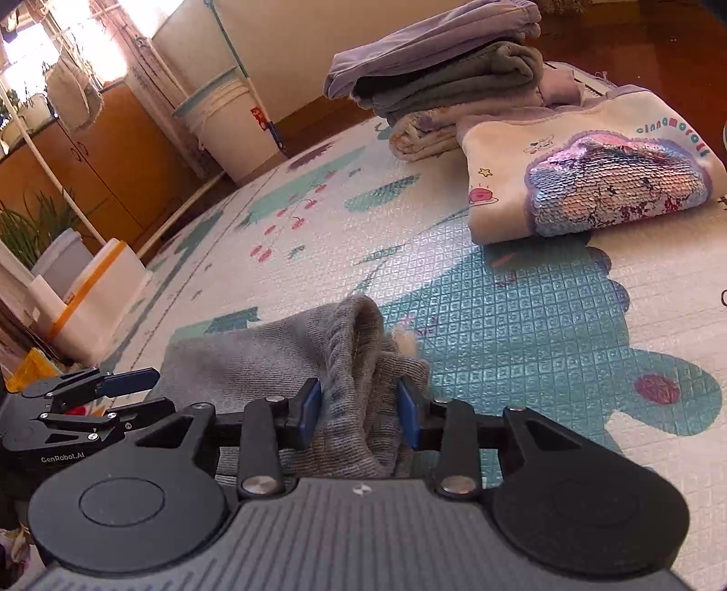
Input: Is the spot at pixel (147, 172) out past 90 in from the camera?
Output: No.
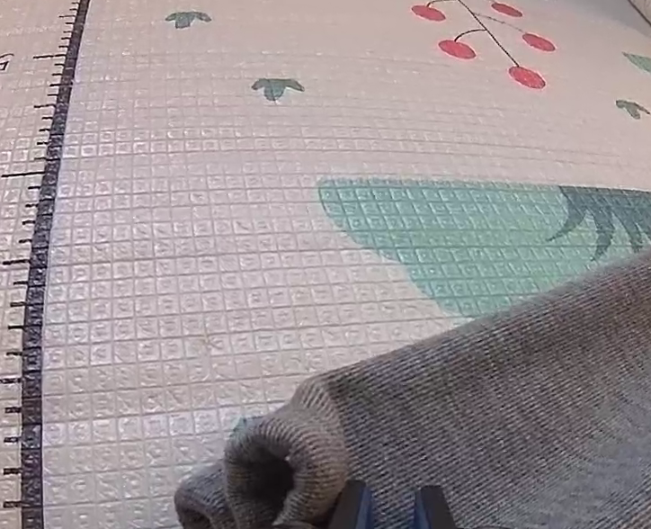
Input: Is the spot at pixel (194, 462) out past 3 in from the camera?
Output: Yes.
